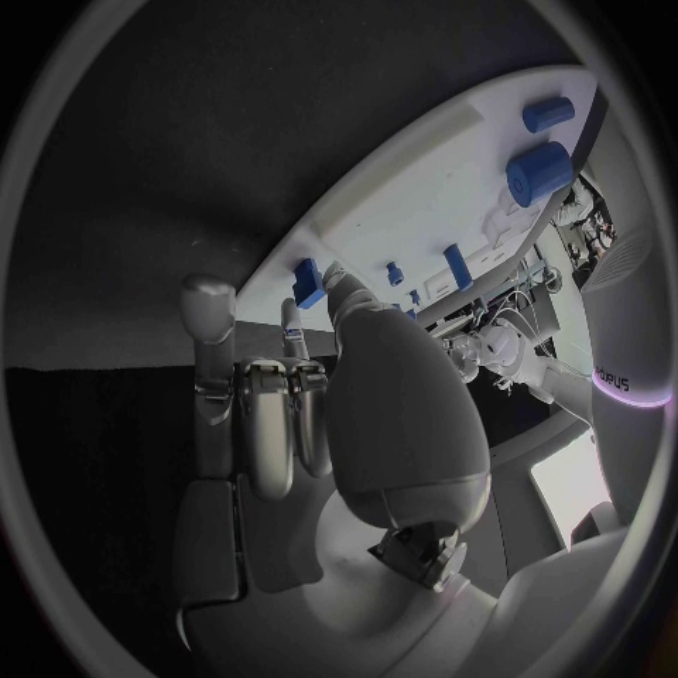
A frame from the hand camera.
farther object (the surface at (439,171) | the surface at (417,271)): the surface at (417,271)
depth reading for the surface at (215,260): 11 centimeters
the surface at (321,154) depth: 8 centimeters
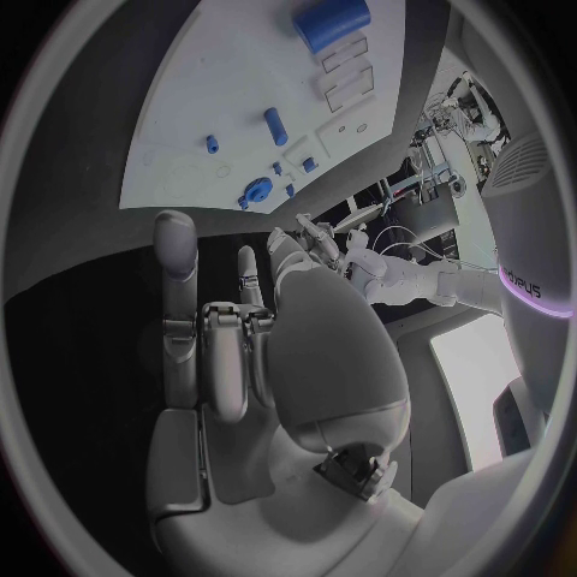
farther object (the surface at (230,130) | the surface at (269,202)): the surface at (269,202)
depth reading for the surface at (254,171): 26 centimeters
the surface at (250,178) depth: 28 centimeters
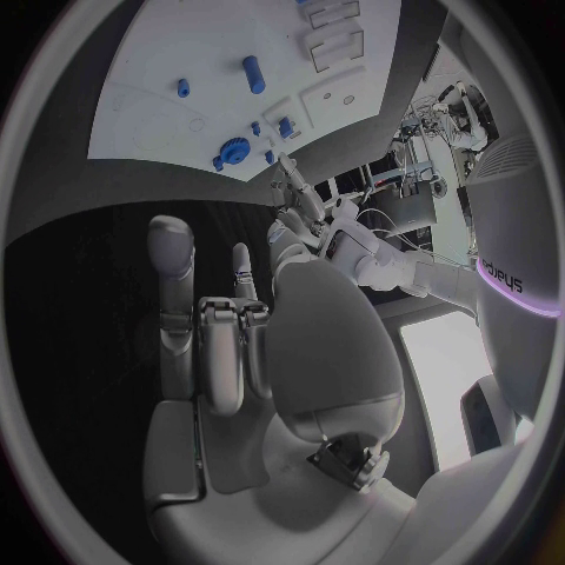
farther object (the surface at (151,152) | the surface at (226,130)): the surface at (226,130)
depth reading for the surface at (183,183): 30 centimeters
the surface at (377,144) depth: 41 centimeters
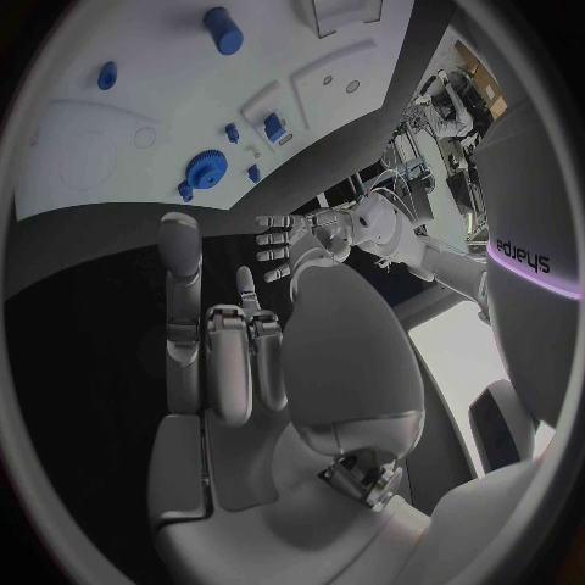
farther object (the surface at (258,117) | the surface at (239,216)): the surface at (239,216)
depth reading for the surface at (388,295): 251 centimeters
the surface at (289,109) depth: 17 centimeters
